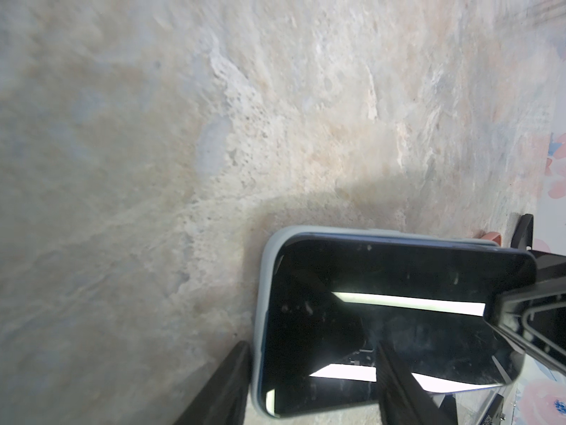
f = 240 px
From the look of it, the pale blue-grey phone case at (265, 294) is 9 centimeters from the camera.
Relative to the gripper, the pale blue-grey phone case at (265, 294) is on the left.
The up/down move of the end effector in its own frame that lines it up with the pale blue-grey phone case at (265, 294) is 2 centimeters up.
